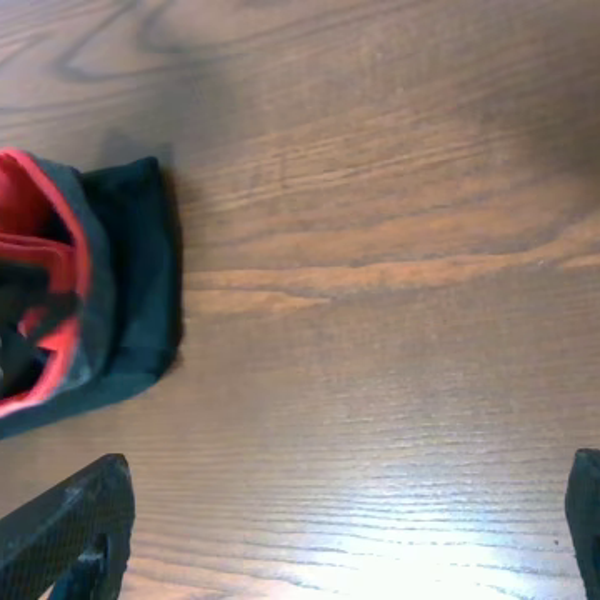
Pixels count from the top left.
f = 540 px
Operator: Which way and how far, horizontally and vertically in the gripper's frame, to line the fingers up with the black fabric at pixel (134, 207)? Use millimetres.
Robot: The gripper should go 160 mm to the left and 35 mm down.
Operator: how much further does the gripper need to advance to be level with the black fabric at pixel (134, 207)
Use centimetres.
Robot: 32.2 cm forward.
